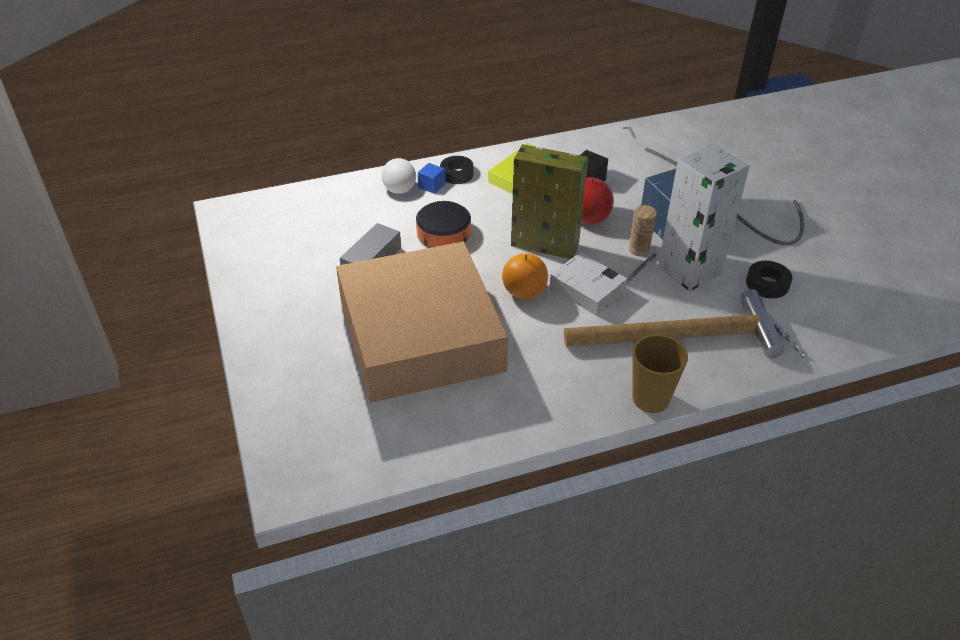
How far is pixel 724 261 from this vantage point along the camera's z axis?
1321mm

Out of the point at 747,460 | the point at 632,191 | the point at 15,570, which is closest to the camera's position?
the point at 747,460

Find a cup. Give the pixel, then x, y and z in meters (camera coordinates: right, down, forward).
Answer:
(661, 359), at (0.232, 0.050, 1.149)

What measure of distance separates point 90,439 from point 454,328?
4.459ft

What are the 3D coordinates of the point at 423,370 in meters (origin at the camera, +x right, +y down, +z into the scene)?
(-0.072, 0.064, 1.147)

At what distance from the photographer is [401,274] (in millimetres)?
1237

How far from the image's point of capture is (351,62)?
3.442m

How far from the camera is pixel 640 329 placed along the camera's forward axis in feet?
4.011

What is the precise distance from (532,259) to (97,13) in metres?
3.122

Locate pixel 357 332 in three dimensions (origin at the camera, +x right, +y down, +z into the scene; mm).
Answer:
(-158, 16, 1157)

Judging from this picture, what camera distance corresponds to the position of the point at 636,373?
1112 millimetres

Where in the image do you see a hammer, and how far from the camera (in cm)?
(689, 328), 122.7 cm

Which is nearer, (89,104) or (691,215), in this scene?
(691,215)

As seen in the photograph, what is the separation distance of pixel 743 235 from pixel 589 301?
31.0cm

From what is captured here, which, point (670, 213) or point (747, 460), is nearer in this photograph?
point (747, 460)

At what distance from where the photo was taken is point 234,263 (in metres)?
1.353

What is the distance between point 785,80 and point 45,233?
88.34 inches

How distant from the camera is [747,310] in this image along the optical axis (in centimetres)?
126.1

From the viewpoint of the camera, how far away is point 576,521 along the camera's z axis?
0.848 meters
